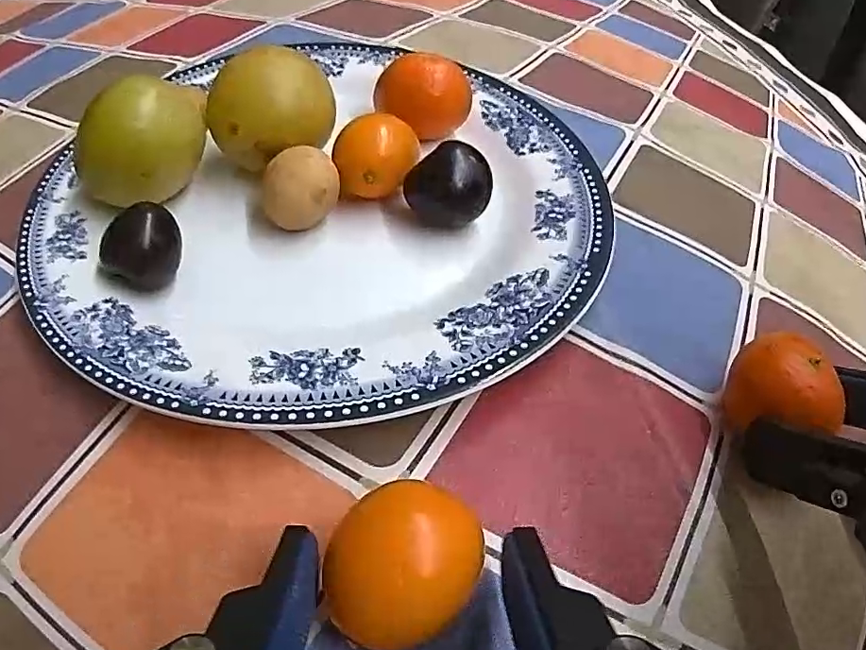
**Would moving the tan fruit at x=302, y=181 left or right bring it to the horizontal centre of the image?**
Right

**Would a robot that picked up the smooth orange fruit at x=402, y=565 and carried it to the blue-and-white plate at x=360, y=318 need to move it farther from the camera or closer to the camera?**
Farther

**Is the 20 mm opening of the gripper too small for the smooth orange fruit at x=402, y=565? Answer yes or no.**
Yes

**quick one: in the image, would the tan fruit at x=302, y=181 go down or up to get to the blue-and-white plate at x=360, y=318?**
Down

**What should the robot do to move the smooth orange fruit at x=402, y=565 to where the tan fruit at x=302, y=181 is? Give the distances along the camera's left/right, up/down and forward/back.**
Left 33 mm, up 101 mm, forward 67 mm

